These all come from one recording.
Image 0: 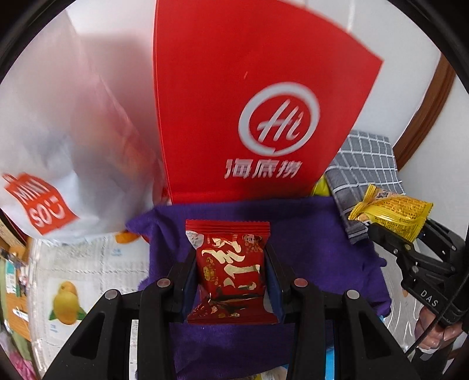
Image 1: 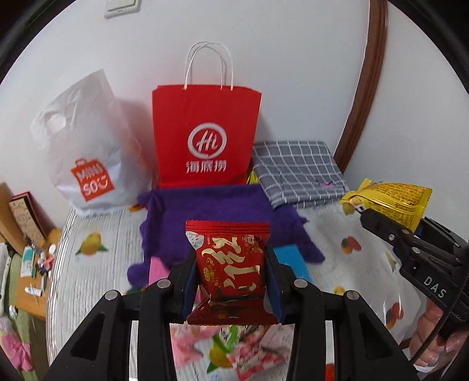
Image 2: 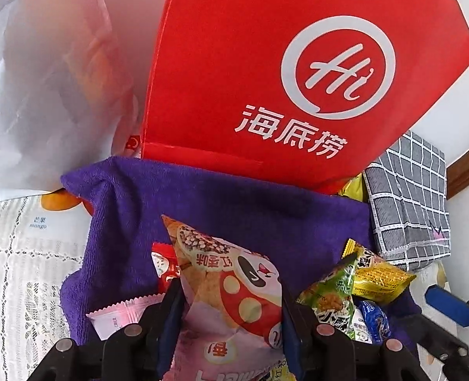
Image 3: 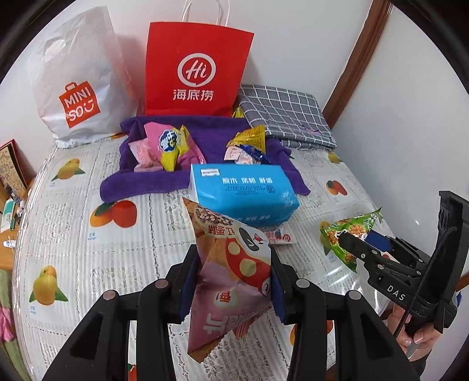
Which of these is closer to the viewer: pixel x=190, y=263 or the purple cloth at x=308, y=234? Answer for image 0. pixel x=190, y=263
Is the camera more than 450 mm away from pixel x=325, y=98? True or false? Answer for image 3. true
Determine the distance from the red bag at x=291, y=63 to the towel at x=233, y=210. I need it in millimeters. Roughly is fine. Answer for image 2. 132 mm
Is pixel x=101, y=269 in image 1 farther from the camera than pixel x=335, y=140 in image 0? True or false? true
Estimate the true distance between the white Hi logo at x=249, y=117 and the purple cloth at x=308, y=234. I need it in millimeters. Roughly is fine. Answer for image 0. 199 mm
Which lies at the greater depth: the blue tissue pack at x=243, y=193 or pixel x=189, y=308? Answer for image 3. the blue tissue pack at x=243, y=193
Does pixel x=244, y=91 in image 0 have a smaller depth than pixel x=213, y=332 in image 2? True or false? false
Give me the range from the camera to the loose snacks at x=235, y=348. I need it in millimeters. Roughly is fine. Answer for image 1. 196 mm
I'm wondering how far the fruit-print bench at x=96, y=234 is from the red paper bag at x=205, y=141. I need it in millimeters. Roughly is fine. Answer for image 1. 327 mm
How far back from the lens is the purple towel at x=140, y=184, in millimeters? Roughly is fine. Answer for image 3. 259 mm
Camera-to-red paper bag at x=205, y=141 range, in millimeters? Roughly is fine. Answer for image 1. 368 mm
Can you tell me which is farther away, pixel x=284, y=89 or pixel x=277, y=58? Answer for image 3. pixel x=284, y=89
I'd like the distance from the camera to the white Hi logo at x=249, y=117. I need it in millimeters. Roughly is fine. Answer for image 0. 145 mm
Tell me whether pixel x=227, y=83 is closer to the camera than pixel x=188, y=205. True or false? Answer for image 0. true
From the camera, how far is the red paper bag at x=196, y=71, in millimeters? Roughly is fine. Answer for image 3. 310 mm
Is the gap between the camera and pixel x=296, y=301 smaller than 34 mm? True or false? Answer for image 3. false
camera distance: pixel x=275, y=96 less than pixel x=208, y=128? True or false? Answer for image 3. false
